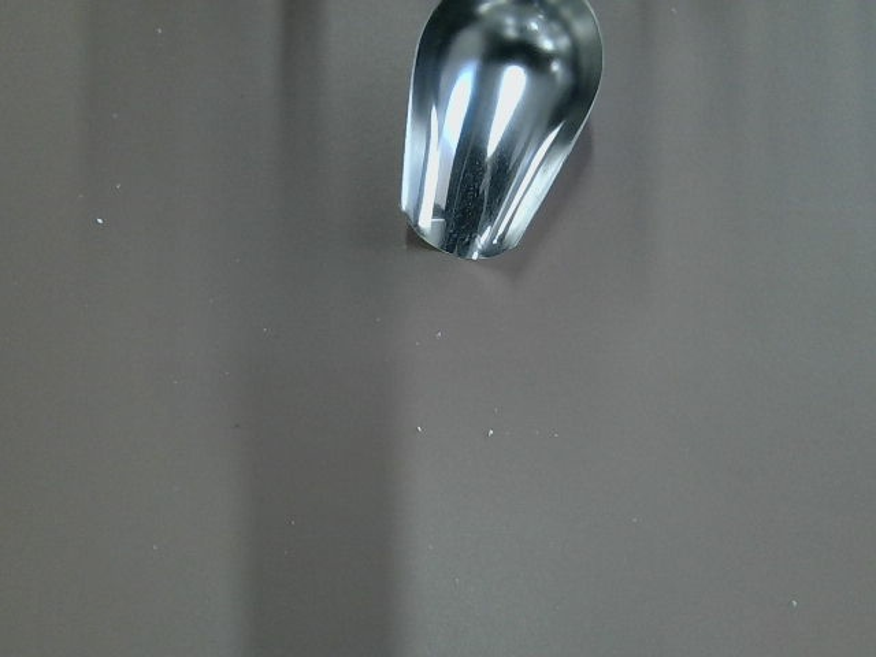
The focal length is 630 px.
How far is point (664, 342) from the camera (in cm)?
35.6
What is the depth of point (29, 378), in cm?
37.6
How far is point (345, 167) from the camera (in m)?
0.369
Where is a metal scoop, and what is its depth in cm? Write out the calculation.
Position in the image: (507, 69)
Edge pixels: (409, 117), (578, 134)
Span in pixels = sqrt((578 - 409)^2 + (134 - 117)^2) = 170 px
True span ≈ 9.0 cm
Depth = focal length * true span / span in pixels = 630 * 9.0 / 170 = 33.4 cm
